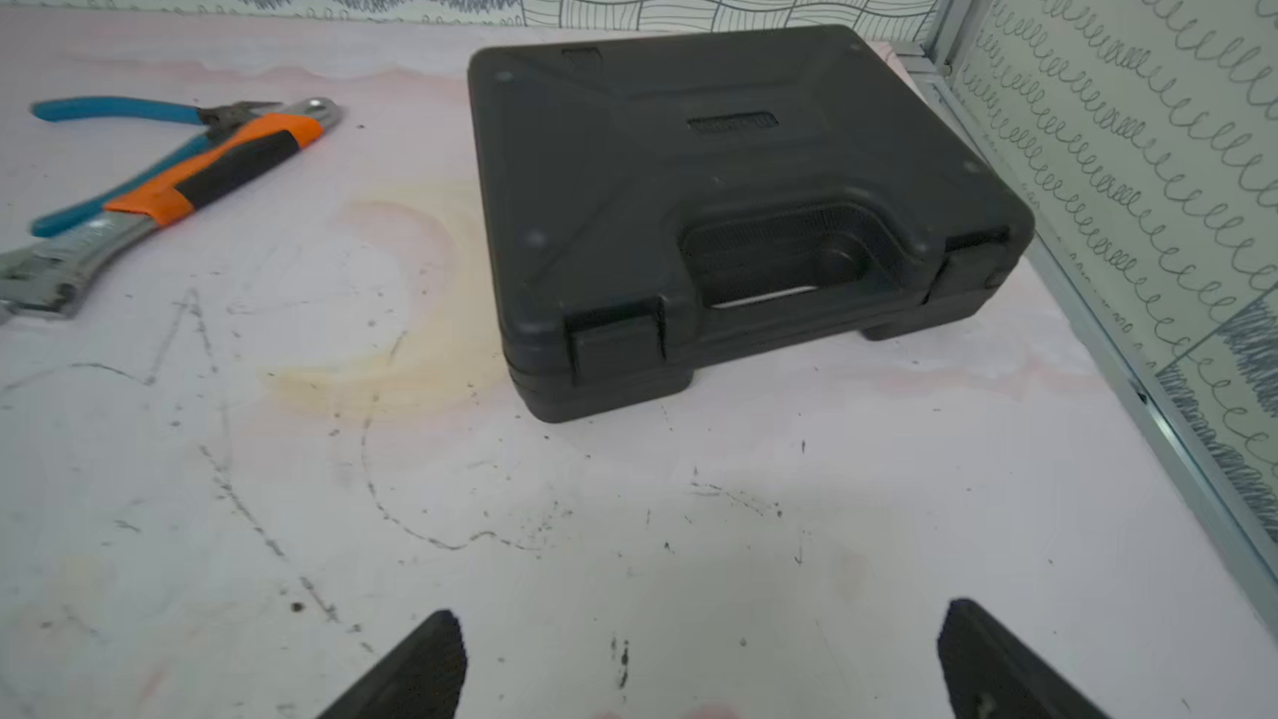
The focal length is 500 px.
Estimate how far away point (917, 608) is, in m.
0.184
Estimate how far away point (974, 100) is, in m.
0.465
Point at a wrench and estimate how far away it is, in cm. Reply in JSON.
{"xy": [201, 175], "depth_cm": 25.7}
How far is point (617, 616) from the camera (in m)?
0.173
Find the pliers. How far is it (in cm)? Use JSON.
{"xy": [110, 108], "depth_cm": 29.3}
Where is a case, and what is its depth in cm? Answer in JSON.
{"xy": [730, 209], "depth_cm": 20.2}
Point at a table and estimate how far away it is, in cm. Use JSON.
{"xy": [686, 531], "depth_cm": 19.2}
